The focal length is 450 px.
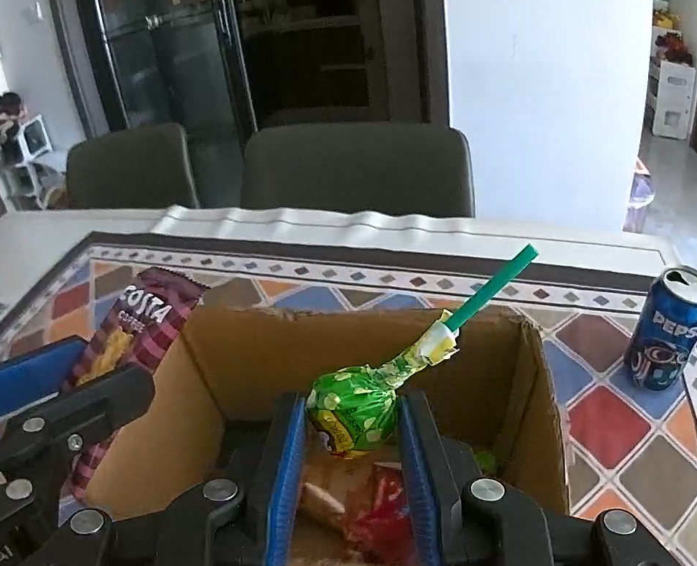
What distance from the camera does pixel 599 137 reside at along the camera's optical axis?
3.744 ft

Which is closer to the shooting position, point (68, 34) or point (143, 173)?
point (143, 173)

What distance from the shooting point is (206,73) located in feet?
5.01

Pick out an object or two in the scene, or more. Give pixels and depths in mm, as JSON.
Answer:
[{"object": "patterned tablecloth", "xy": [637, 438], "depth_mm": 311}, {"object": "green-wrapped lollipop", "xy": [353, 409], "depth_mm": 112}, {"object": "blue Pepsi can", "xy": [666, 329], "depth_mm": 302}]

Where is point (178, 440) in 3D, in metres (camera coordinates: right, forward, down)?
(-0.118, 0.283, 0.109)

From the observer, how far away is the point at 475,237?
22.78 inches

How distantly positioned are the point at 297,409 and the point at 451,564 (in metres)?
0.06

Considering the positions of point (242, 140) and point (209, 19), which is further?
point (242, 140)

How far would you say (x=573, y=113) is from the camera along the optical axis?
3.689 feet

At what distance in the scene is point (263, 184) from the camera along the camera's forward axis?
2.319 feet

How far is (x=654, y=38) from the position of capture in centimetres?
245.7

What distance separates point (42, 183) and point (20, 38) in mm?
731

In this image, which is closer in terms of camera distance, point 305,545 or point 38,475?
point 38,475

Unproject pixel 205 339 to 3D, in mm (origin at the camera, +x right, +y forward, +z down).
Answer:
(-99, 297, 39)

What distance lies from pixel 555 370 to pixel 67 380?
0.39m

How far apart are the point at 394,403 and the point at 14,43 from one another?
2.38 meters

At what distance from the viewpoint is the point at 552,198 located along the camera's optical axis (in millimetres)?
1313

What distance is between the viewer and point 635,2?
0.85m
